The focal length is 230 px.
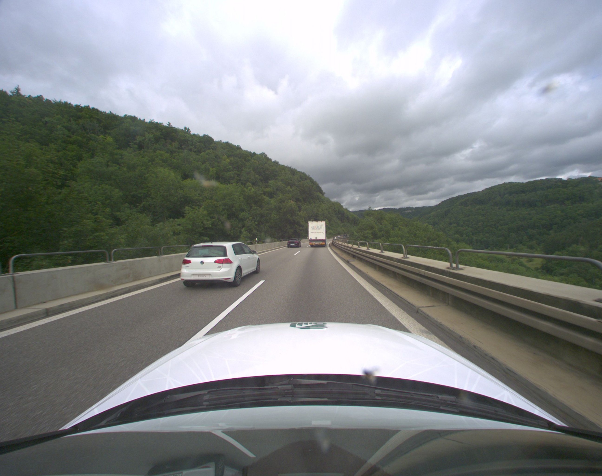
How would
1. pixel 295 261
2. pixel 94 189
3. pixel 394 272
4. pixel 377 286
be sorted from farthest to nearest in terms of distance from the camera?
1. pixel 94 189
2. pixel 295 261
3. pixel 394 272
4. pixel 377 286

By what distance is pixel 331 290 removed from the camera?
6.40m

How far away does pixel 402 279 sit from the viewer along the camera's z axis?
265 inches

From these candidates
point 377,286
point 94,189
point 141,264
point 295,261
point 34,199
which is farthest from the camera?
point 94,189

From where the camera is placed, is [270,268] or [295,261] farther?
[295,261]

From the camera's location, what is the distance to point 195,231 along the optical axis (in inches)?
2071

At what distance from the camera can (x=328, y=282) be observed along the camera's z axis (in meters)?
7.63

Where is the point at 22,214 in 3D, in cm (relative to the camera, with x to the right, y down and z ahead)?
(-1325, -102, 1057)

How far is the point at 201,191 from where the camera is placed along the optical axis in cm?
6180

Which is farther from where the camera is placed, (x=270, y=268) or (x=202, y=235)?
(x=202, y=235)

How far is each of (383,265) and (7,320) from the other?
9058 millimetres

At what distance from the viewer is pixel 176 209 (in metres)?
53.5

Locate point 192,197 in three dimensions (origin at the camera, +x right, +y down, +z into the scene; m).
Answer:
(-26.78, -9.15, 53.70)

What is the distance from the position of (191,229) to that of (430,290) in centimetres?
4999

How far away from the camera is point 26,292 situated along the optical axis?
4842 millimetres

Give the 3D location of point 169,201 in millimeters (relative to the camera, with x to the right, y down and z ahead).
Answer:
(-29001, -7485, 48204)

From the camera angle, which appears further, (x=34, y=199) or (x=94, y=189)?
(x=94, y=189)

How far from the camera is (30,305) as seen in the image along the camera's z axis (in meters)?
4.90

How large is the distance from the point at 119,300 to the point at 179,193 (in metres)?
53.2

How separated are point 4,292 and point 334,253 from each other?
61.4 ft

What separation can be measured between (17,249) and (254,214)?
5356 cm

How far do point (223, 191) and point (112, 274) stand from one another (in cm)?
5823

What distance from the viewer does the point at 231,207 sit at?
6183 cm
